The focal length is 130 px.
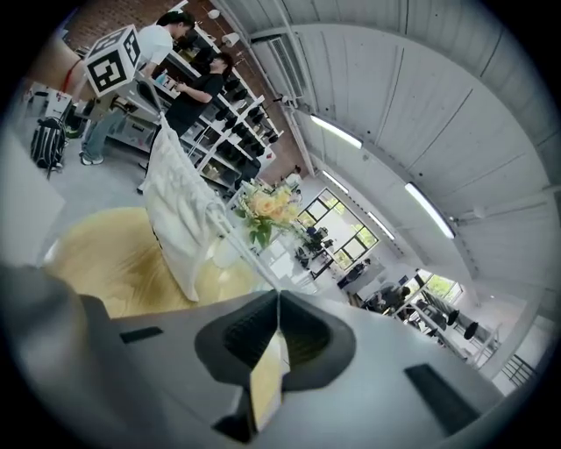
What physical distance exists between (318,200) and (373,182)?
85.25 inches

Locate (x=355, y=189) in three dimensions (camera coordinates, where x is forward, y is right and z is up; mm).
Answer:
(3874, 2342, 1138)

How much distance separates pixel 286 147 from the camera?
4181 mm

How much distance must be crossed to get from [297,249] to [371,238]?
2800 millimetres

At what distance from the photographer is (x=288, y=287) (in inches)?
87.21

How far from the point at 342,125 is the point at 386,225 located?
11.364ft

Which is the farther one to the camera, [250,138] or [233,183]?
[233,183]

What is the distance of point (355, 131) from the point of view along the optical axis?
2173 mm

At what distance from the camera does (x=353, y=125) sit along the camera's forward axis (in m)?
2.06

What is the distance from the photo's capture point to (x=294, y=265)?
10.350 feet

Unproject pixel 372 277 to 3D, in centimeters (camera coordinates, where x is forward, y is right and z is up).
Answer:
(447.5, 360.3, -210.6)

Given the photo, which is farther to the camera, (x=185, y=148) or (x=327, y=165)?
(x=327, y=165)

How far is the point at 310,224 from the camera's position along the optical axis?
5043 millimetres

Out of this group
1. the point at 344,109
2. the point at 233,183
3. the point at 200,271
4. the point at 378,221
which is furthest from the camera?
the point at 378,221

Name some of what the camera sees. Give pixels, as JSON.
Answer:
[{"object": "bag", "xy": [180, 211]}, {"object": "cord", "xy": [235, 238]}]

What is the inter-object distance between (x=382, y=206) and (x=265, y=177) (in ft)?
13.47

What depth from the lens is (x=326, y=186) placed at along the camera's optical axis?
4892mm

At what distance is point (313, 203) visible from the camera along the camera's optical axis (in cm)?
502.3
